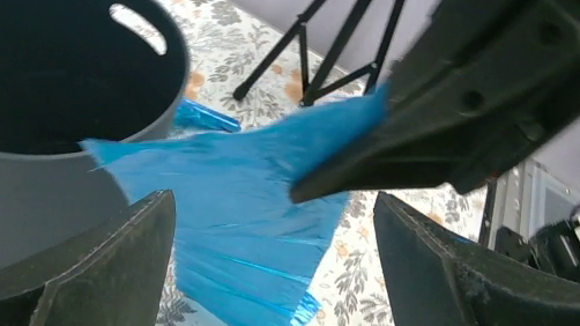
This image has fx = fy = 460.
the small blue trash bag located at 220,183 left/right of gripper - Left.
